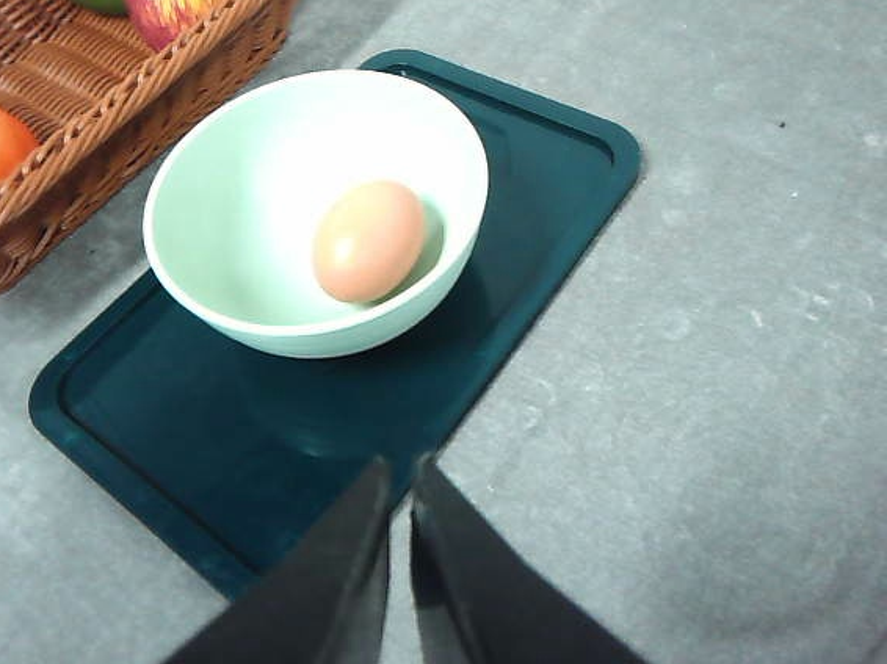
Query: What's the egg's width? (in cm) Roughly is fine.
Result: Around 4 cm.
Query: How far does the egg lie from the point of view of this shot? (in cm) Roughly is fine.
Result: Around 28 cm.
